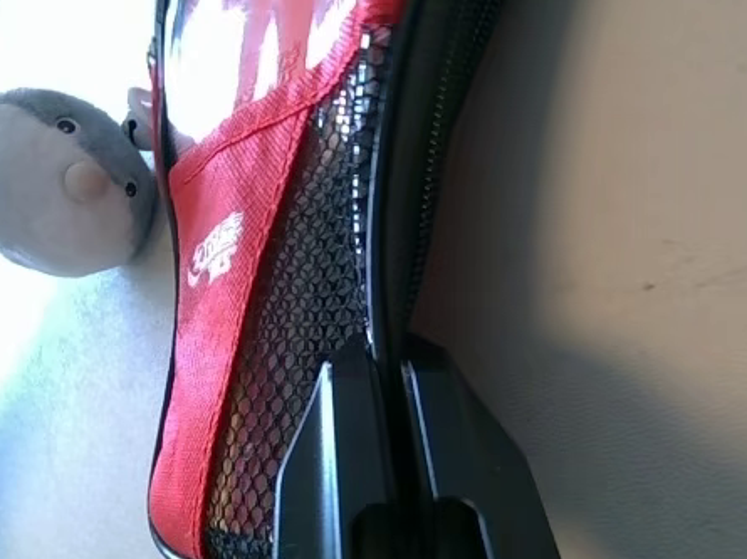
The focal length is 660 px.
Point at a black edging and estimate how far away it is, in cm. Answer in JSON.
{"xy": [402, 252], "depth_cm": 12.3}
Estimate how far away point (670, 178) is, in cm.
11.6
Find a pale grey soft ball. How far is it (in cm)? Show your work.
Pixel: (49, 187)
Edges: (27, 268), (78, 99)
Span in the image = sqrt((78 - 27)**2 + (268 - 99)**2) = 177 px
True span ~ 7.0 cm
Depth = focal length * true span / span in the image = 660 * 7.0 / 177 = 26.1 cm
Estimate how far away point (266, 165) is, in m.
0.154
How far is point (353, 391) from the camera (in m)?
0.107
